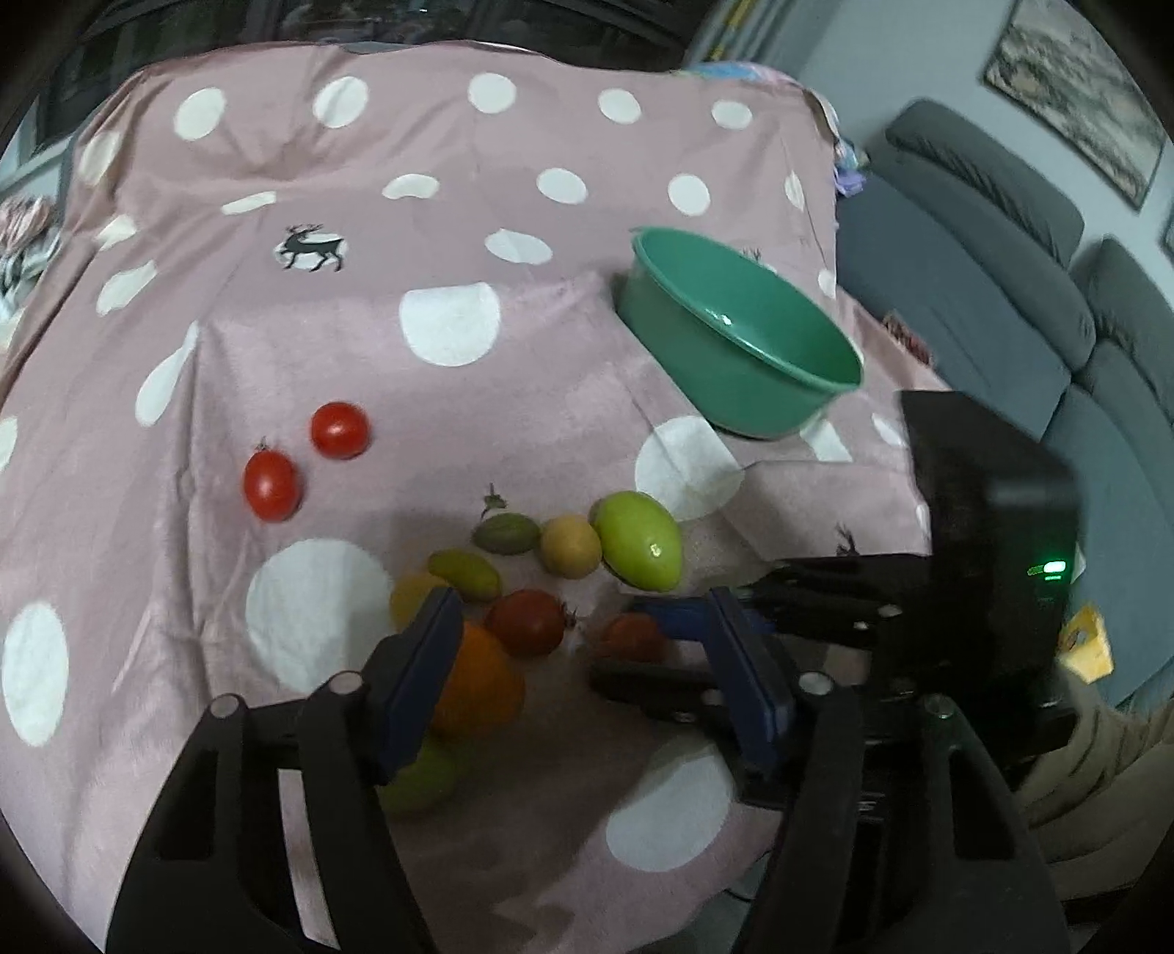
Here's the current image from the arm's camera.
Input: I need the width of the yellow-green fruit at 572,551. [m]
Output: ~0.027 meters
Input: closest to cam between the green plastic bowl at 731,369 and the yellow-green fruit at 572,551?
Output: the yellow-green fruit
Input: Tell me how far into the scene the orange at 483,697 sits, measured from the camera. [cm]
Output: ~12.5 centimeters
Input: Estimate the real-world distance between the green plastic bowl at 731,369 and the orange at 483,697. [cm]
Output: ~22.1 centimeters
